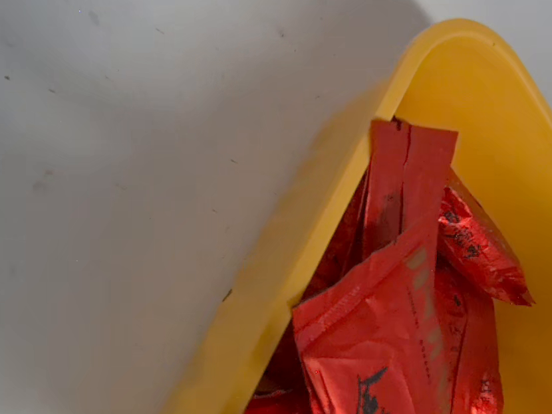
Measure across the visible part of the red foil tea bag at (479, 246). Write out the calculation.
Real size ≈ 2.3 cm
Opposite edges: (454, 266), (499, 232)
Apparent size = √((499 - 454)² + (266 - 232)²) = 56 px
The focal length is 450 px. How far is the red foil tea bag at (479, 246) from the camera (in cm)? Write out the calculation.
Depth = focal length · real size / apparent size = 450 · 2.3 / 56 = 18.5 cm
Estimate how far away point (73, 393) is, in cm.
14.1
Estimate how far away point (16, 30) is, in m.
0.135
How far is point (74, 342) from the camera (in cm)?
14.2
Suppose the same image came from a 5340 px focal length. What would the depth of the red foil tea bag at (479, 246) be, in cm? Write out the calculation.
Depth = focal length · real size / apparent size = 5340 · 2.3 / 56 = 219.3 cm
